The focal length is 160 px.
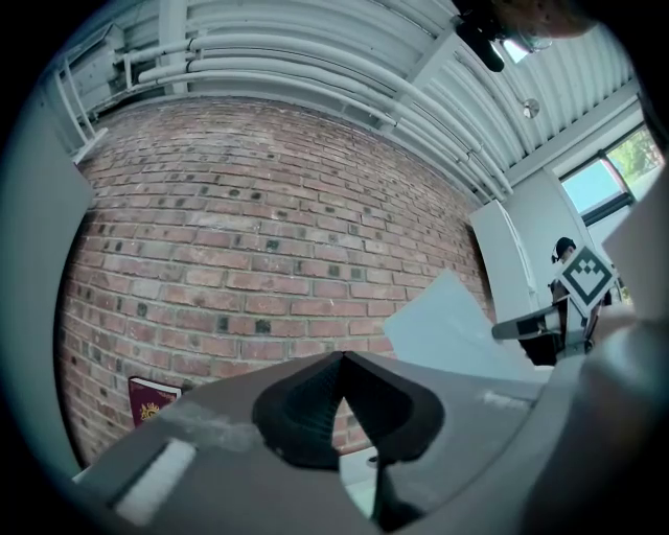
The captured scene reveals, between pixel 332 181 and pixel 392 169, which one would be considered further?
pixel 392 169

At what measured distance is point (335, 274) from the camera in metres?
0.49

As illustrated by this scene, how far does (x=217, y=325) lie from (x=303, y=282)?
25.8 cm

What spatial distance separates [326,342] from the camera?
419mm

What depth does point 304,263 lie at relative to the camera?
0.47 m

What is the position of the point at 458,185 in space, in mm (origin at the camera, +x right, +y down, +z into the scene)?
(1309, -924, 1344)

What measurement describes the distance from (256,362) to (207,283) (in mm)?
242

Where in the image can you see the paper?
[450, 325]

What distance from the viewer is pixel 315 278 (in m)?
0.47

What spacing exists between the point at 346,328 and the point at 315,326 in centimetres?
9.6

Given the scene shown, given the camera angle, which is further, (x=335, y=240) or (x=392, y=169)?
(x=392, y=169)

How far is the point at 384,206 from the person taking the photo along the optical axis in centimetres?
69.0

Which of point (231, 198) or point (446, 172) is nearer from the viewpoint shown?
point (231, 198)

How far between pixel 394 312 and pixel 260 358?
444mm

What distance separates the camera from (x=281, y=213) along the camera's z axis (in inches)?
19.26

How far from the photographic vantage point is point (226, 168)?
1.506ft

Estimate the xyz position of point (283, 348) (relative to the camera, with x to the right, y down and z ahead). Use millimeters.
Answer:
(-142, 206, 374)

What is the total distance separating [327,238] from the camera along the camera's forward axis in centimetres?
52.4
